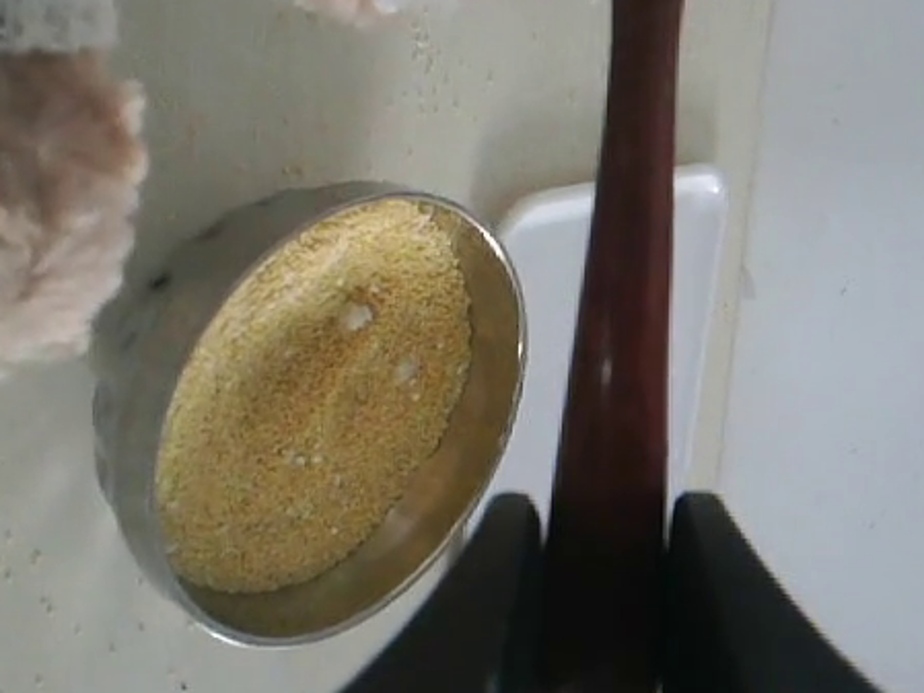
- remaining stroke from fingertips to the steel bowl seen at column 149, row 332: 13.8cm.
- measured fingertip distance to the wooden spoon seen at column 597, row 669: 1.7cm.
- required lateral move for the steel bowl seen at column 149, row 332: Left.
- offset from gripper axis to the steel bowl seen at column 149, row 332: Left by 11.4cm / down by 2.6cm.
